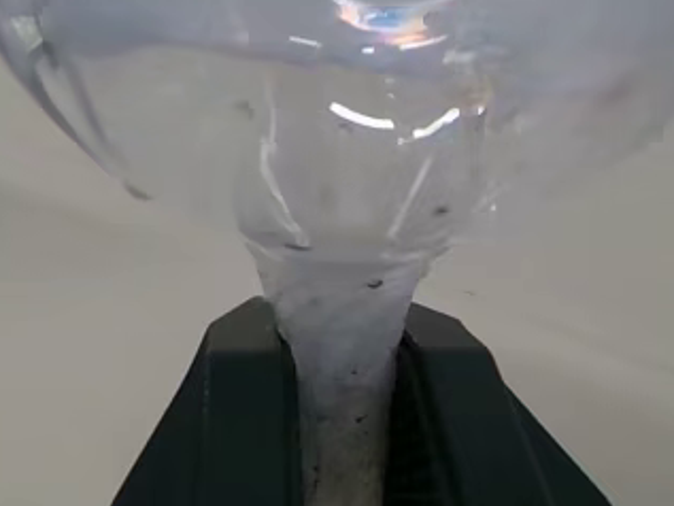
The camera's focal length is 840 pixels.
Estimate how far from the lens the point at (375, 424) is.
3.2 in, roughly.
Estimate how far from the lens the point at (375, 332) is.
3.1 in, roughly.
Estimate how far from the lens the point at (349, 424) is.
3.2 in, roughly.
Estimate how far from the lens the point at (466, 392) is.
3.0 in, roughly.
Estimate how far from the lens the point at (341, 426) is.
3.2 in, roughly.
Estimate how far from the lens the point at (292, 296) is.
2.8 in, roughly.
